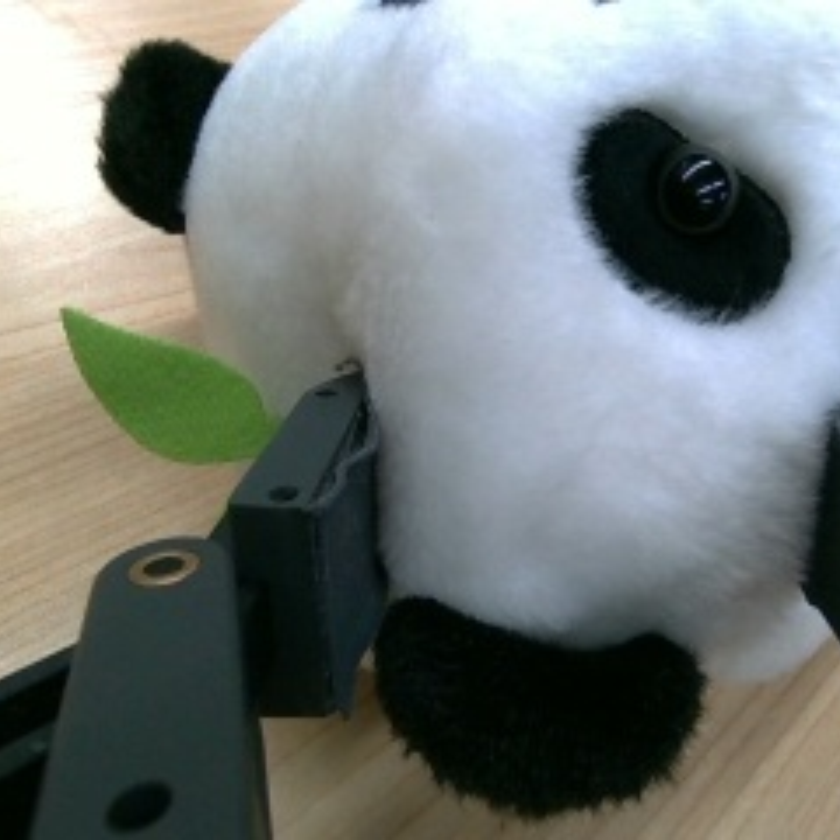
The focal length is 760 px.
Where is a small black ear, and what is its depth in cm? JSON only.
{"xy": [159, 96], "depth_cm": 12.5}
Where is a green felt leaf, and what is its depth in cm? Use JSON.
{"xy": [183, 404], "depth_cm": 13.5}
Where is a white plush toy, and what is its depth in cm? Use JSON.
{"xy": [635, 222], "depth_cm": 9.1}
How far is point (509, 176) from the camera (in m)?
0.088
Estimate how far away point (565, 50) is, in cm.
8.9
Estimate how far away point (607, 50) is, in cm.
8.9
